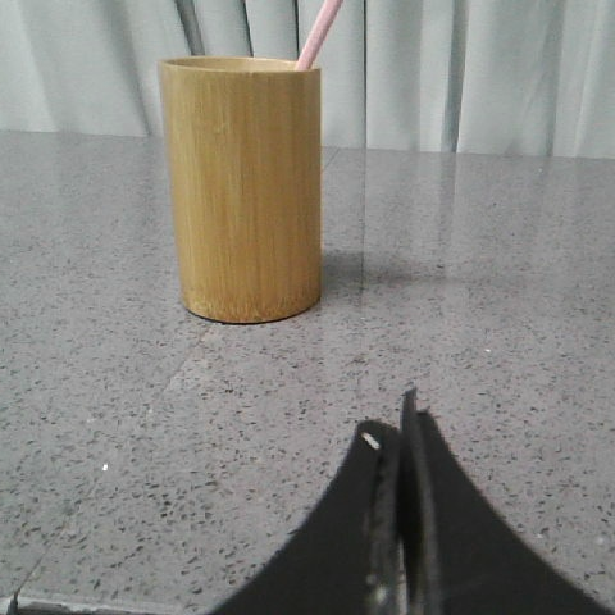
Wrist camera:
The camera sees the bamboo cylinder at a depth of 12.3 inches.
Centering the claw on the bamboo cylinder means moving it 3.0 inches left and 0.4 inches up.
